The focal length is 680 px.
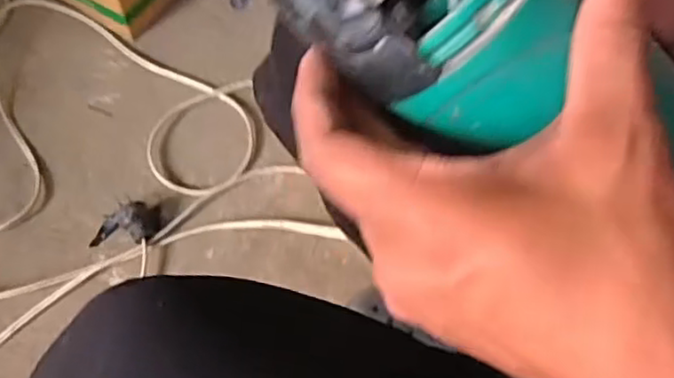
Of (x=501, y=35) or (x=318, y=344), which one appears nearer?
(x=501, y=35)

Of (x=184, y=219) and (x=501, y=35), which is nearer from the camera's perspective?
(x=501, y=35)

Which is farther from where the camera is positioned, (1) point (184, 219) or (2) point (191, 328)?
(1) point (184, 219)

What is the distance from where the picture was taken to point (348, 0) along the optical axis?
0.205 m

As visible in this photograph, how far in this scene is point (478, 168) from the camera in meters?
0.191

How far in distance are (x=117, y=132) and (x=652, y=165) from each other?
0.704 metres

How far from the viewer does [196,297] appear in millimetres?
283

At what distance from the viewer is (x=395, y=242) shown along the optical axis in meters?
0.195

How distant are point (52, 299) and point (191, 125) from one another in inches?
10.12

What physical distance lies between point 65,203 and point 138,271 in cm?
12.8

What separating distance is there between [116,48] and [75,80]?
2.60 inches

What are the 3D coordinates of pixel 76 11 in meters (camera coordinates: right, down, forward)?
(-0.338, -0.230, 0.869)

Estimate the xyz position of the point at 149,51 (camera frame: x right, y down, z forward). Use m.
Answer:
(-0.238, -0.175, 0.857)

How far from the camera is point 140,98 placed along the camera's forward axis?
82.5 cm

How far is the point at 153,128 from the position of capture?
31.65 inches

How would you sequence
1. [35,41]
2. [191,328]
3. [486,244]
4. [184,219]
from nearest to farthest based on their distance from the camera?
[486,244], [191,328], [184,219], [35,41]

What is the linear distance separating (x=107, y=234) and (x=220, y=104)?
0.205 meters

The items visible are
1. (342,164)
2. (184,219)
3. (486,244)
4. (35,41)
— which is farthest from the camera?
(35,41)

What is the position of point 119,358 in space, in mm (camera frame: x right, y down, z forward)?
(-82, 64, 247)

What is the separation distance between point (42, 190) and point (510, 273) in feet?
2.286

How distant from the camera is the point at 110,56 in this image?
846 mm

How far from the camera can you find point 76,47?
0.849 meters

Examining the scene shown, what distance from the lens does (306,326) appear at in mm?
285
